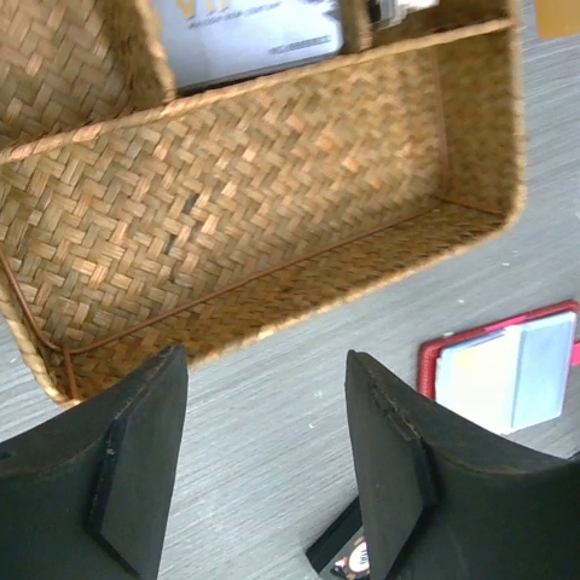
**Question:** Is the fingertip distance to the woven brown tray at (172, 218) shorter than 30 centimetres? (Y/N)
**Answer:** Y

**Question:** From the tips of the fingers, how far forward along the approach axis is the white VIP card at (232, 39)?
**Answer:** 13 centimetres

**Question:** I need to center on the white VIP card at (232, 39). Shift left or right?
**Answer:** Left

